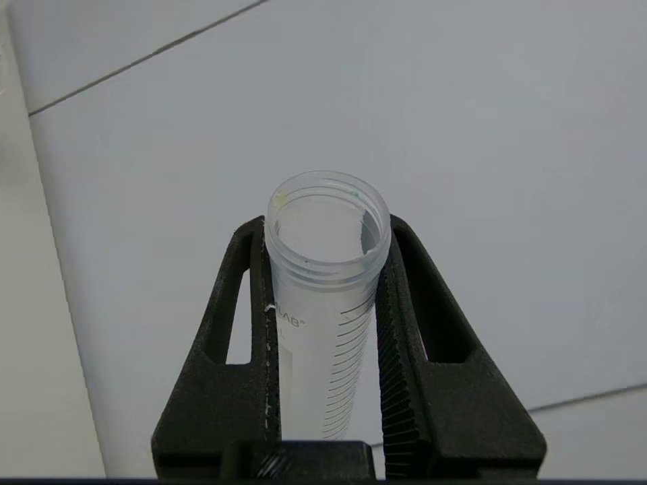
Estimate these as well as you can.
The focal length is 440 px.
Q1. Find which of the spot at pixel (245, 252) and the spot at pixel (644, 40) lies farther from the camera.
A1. the spot at pixel (644, 40)

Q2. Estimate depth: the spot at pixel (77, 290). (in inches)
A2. 16.1 in

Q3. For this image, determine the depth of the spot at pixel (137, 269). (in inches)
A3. 15.8 in

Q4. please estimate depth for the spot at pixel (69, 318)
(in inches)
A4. 15.3 in

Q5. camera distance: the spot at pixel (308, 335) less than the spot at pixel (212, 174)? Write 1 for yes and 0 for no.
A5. 1

